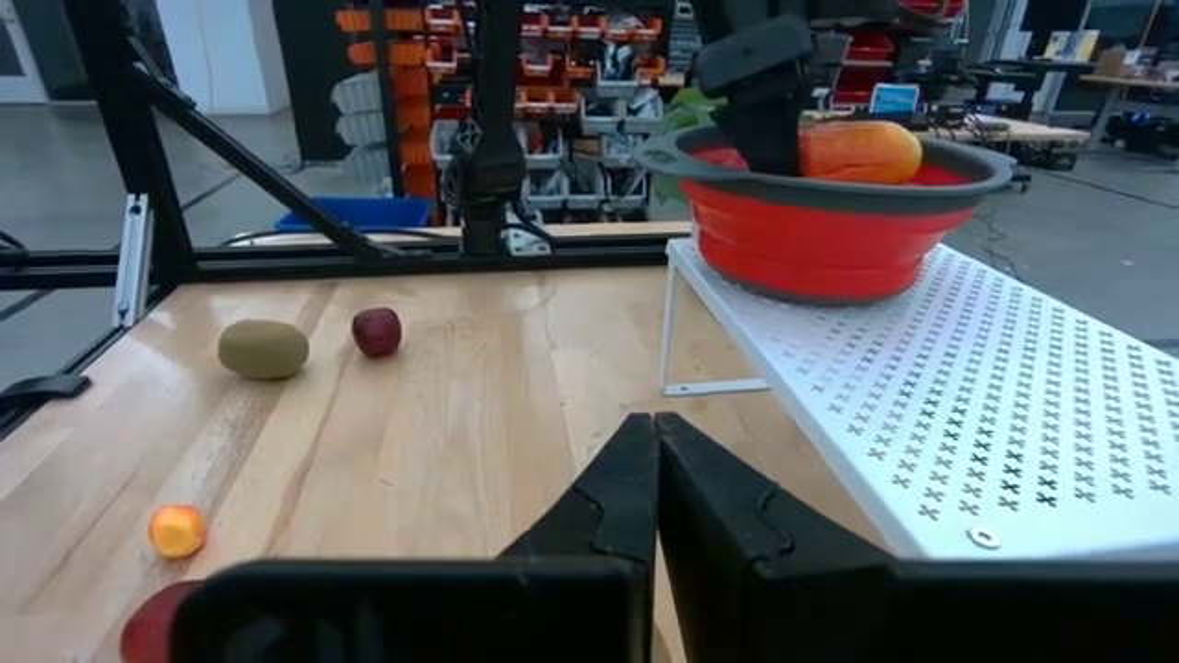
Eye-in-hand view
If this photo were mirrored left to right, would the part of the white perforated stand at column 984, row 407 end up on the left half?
yes

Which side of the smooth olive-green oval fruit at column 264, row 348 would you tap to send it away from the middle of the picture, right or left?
right

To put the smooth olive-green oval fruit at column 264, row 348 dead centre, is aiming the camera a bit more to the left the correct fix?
yes

